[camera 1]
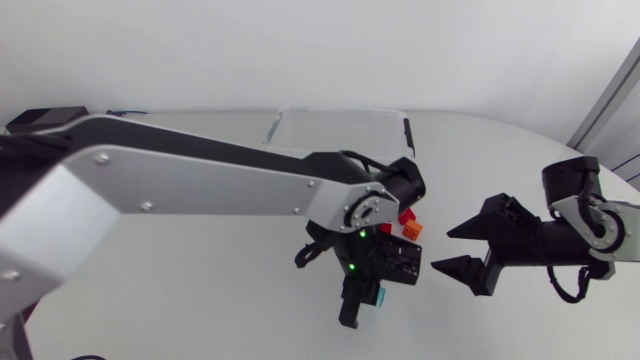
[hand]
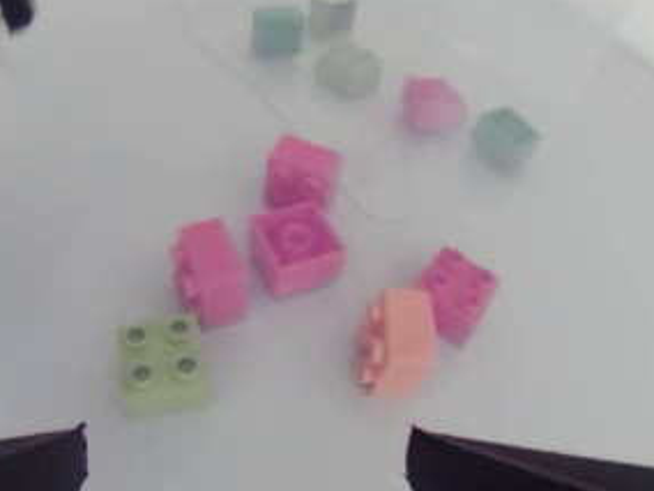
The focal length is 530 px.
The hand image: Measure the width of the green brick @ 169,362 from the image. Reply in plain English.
2.9 cm or so.

